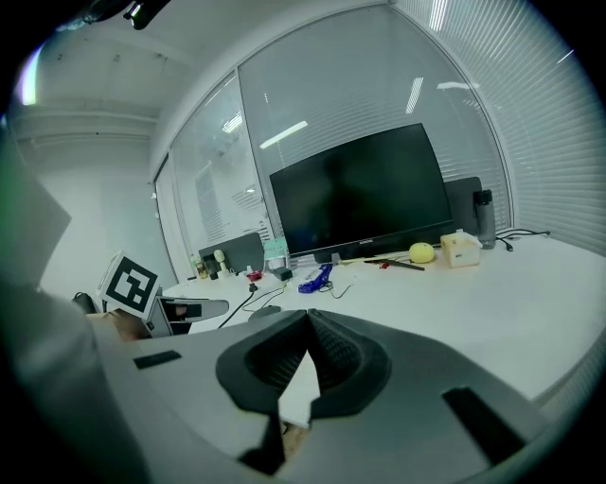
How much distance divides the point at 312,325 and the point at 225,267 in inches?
41.87

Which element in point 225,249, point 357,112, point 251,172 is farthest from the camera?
point 225,249

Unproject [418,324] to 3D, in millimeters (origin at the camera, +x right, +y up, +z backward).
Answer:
(209, -156, -199)

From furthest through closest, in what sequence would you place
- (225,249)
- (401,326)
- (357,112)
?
(225,249)
(357,112)
(401,326)

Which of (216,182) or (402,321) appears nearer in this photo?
(402,321)

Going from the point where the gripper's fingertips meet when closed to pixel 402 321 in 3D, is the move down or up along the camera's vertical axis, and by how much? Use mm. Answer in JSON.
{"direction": "down", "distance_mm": 106}

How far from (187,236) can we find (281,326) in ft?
5.993

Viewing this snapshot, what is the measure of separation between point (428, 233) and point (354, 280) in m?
0.367

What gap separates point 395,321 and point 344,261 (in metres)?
0.333

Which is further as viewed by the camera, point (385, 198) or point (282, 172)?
point (282, 172)

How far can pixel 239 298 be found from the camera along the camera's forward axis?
0.549 meters

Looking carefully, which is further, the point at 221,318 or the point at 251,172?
the point at 251,172

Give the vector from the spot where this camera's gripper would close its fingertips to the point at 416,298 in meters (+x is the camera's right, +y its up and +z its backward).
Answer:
(0.262, -0.082, -0.161)

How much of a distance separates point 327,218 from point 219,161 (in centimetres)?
98.5

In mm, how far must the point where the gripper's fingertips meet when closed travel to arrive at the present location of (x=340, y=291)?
336

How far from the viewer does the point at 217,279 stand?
962mm

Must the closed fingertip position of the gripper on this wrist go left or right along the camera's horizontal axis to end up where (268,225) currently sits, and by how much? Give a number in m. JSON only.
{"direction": "left", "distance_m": 0.201}

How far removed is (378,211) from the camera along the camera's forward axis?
1.428ft

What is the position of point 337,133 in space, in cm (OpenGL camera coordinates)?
(15.1, 49.7, -57.1)

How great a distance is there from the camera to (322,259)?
0.672 meters

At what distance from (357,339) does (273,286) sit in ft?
1.828

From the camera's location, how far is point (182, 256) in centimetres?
146.7

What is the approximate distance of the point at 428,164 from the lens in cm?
34.6

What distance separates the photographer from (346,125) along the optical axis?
1.790 ft

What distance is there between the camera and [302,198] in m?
0.526

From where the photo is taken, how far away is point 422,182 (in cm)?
36.5

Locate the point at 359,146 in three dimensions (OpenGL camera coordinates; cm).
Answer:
(18.4, 32.0, -41.9)
